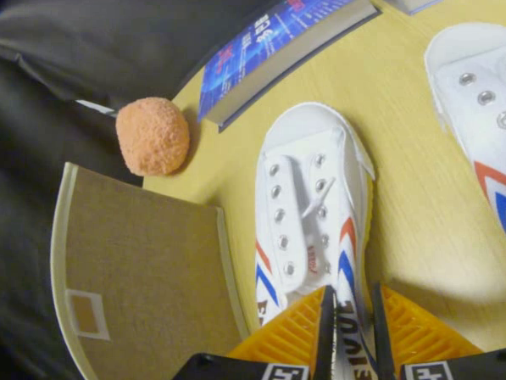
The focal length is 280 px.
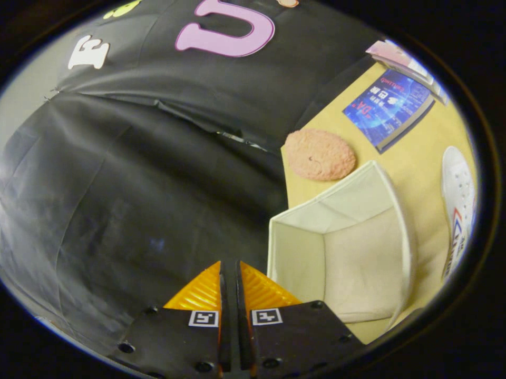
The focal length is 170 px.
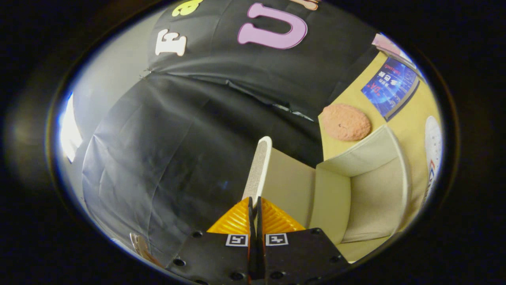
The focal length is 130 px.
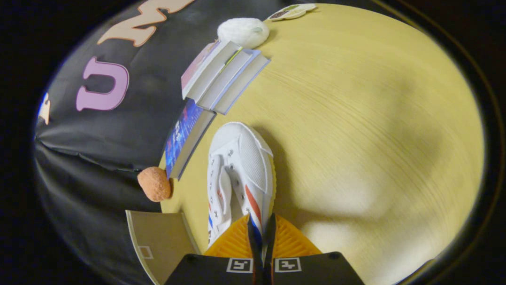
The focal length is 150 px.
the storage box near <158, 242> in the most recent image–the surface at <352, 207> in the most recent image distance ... 38.2 cm
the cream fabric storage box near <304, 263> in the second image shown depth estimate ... 27.8 cm
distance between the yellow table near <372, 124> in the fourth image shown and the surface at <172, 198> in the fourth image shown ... 58.6 cm
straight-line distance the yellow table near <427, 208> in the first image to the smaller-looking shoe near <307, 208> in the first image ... 7.4 cm
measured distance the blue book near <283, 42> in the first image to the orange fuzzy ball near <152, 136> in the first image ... 22.7 cm
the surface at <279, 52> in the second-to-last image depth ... 44.7 cm
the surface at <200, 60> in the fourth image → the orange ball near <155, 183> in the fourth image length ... 44.4 cm
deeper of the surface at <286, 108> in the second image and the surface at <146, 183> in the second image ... the surface at <286, 108> in the second image
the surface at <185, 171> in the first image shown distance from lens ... 42.3 cm
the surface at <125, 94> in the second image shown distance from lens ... 47.0 cm
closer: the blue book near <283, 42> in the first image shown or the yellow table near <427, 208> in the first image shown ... the yellow table
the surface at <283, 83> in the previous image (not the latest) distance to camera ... 59.6 cm
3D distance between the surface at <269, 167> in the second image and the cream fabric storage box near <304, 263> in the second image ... 50.1 cm
